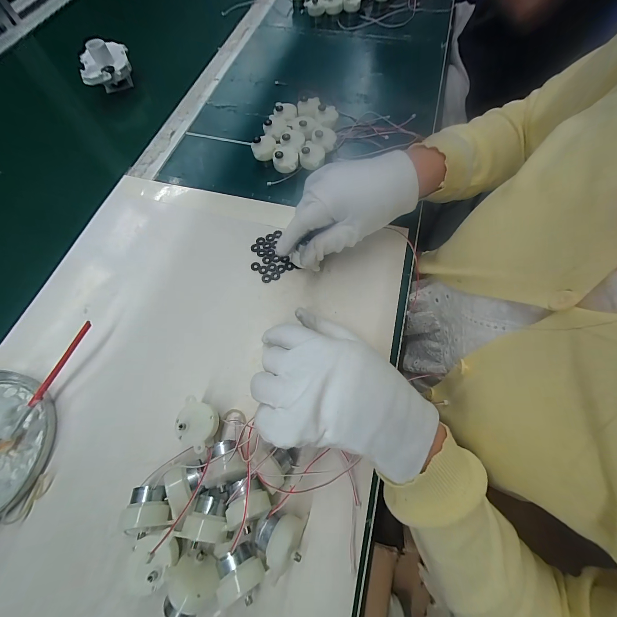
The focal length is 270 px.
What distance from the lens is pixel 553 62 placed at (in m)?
0.612

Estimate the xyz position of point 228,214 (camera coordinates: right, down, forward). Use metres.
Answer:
(-0.100, -0.118, 0.336)

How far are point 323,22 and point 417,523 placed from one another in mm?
741

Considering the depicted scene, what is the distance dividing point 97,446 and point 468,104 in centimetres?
99.5

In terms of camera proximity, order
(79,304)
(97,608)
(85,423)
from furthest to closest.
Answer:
(79,304), (85,423), (97,608)

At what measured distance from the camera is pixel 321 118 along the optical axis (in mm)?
358

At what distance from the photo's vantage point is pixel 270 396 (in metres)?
0.196

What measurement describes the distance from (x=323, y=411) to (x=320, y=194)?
0.188m

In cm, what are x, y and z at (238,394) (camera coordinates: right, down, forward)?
(-6.6, 8.1, 25.1)

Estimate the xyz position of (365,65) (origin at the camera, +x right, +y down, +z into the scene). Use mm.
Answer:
(96, -404, 446)

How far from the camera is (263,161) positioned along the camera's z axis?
0.350 m

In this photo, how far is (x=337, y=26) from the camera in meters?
0.494

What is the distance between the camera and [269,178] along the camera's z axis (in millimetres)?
348

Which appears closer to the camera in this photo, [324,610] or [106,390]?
[324,610]

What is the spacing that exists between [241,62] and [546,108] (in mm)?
458

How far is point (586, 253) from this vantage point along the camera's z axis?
0.504 feet

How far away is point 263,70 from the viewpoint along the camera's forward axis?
1.469ft

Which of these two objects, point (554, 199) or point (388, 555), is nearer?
point (554, 199)

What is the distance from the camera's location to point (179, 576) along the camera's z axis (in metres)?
0.181

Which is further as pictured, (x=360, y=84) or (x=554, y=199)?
(x=360, y=84)

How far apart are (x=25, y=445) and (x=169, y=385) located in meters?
0.127

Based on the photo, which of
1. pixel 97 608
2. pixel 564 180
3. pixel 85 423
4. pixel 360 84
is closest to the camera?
pixel 564 180

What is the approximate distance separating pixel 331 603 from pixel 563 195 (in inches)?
12.72
